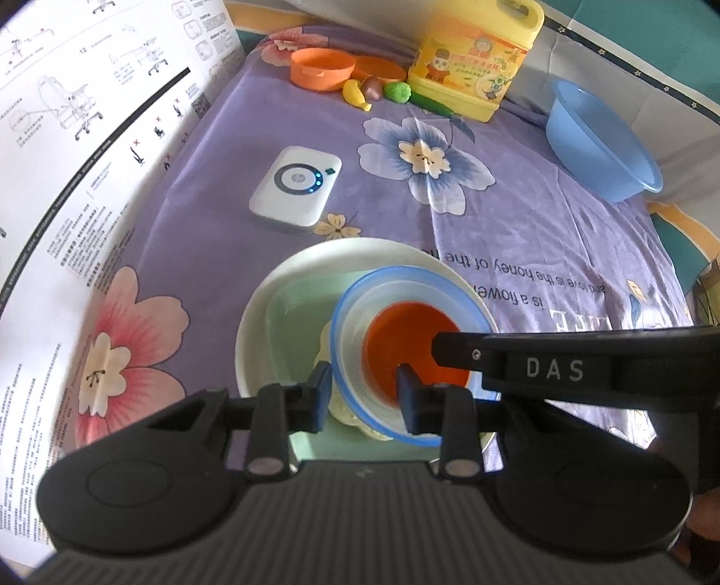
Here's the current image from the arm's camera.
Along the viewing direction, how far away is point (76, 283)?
around 20.2 cm
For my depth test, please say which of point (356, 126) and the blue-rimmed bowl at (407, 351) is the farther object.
point (356, 126)
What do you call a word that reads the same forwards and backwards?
A palindrome
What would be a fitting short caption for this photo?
Gripper over stacked dishes on a floral cloth
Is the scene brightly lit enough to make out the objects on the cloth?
Yes, the light is even and bright enough to see them clearly.
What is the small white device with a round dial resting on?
The purple floral cloth
